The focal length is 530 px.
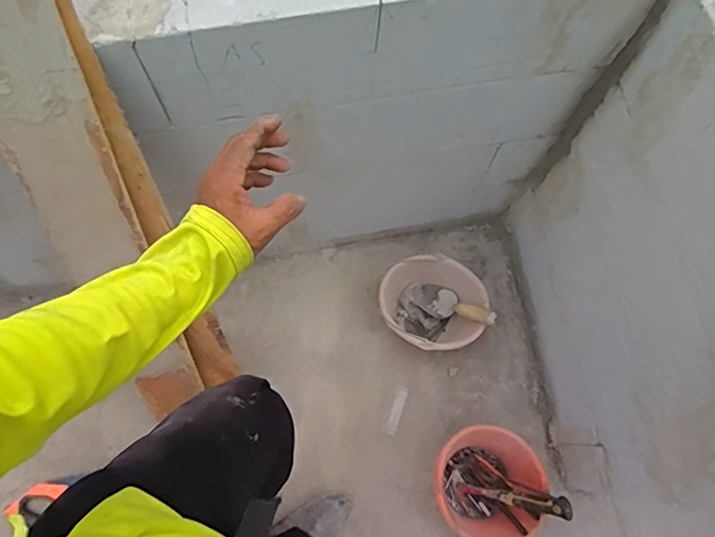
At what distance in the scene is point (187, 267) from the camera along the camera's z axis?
1.406 ft

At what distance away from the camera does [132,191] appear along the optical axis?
82.2 cm

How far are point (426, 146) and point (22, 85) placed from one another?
71.2 centimetres

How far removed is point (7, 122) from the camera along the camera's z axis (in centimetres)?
69.5

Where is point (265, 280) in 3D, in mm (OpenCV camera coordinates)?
(-256, 35, 1442)

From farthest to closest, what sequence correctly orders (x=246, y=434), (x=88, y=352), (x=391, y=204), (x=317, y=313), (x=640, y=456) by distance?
(x=317, y=313)
(x=391, y=204)
(x=640, y=456)
(x=246, y=434)
(x=88, y=352)

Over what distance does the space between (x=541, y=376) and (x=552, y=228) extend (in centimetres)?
39.3

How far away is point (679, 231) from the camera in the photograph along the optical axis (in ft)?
2.768

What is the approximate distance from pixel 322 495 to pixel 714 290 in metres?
0.901

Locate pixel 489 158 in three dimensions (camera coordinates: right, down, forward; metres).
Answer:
(0.287, -0.240, 1.182)

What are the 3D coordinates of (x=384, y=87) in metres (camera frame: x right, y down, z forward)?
(0.043, -0.298, 0.883)

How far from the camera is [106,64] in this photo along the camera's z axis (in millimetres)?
708

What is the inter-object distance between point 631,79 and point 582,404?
2.208 feet

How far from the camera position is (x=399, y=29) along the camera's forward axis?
75.6 centimetres

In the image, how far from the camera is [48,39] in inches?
25.26

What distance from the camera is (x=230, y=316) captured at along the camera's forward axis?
54.39 inches

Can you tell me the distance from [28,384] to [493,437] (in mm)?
1095

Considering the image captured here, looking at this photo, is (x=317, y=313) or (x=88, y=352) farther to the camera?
(x=317, y=313)

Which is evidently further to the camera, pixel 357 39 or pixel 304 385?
pixel 304 385

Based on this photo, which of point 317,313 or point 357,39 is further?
point 317,313

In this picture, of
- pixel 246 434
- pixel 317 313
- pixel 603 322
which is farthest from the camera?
pixel 317 313

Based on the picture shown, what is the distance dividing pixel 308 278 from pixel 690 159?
3.032 feet

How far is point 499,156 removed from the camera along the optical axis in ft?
3.869
